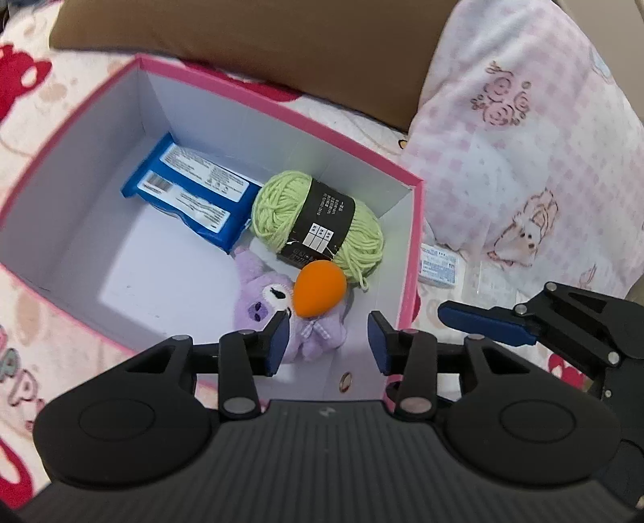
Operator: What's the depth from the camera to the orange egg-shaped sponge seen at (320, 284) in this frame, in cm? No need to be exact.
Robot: about 23 centimetres
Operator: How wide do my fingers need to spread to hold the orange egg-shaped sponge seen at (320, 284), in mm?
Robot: about 42 millimetres
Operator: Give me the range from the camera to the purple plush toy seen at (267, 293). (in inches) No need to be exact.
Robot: about 9 inches
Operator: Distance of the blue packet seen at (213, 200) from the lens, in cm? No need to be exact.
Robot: about 26 centimetres
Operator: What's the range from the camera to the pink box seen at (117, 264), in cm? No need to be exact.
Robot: about 22 centimetres
